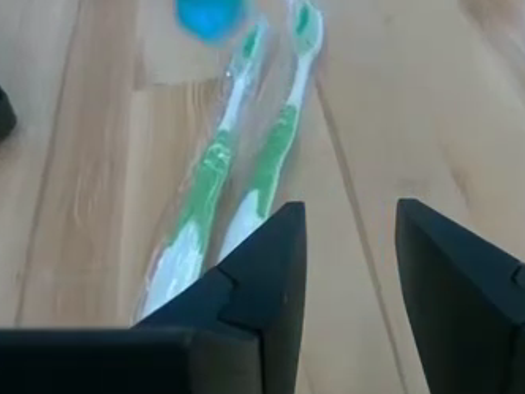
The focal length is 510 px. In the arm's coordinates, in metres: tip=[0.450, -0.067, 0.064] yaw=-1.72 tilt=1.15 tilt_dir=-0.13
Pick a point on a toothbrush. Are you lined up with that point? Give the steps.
Toothbrush: at (302, 16)
Where the gripper would land, going straight down: (352, 352)
Offset right in the picture ≈ -0.015 m
Offset up in the picture ≈ 0.153 m
Picture right, in the arm's axes = (cos(yaw), sin(yaw)) = (cos(-1.72), sin(-1.72)) = (-0.149, -0.989)
Picture up, in the arm's axes = (-sin(yaw), cos(yaw)) = (0.989, -0.149)
Move = offset right × picture right + offset up × picture up = -0.015 × (-0.149, -0.989) + 0.153 × (0.989, -0.149) = (0.154, -0.008) m
New position = tip + move = (0.450, -0.067) + (0.154, -0.008) = (0.604, -0.075) m
Distance to move = √(0.154² + (-0.008)²) = 0.154 m
Lined up (within 0.02 m)? 0.154 ≥ 0.02, so no
